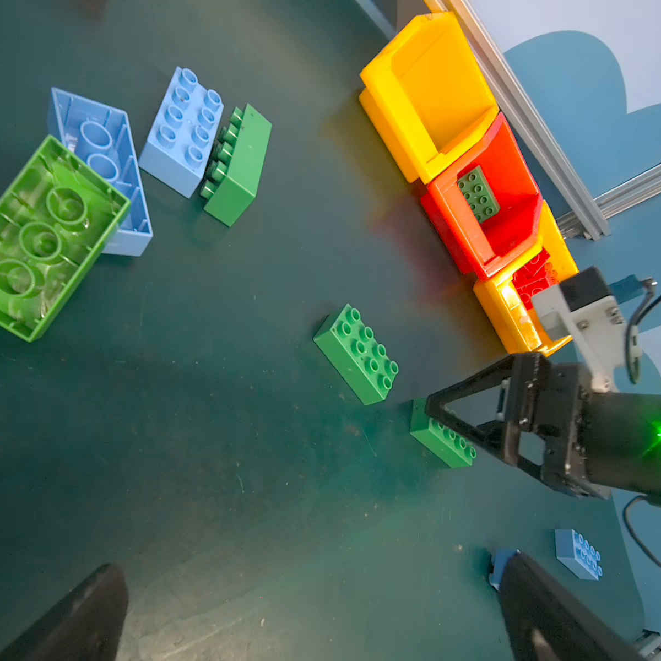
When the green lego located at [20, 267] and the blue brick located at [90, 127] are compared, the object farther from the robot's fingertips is the blue brick.
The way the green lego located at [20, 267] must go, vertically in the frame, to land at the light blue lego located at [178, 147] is up.
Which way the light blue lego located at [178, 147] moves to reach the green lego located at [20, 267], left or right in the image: left.
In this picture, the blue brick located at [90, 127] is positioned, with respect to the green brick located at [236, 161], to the left.
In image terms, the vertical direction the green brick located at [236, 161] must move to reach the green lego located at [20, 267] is down.
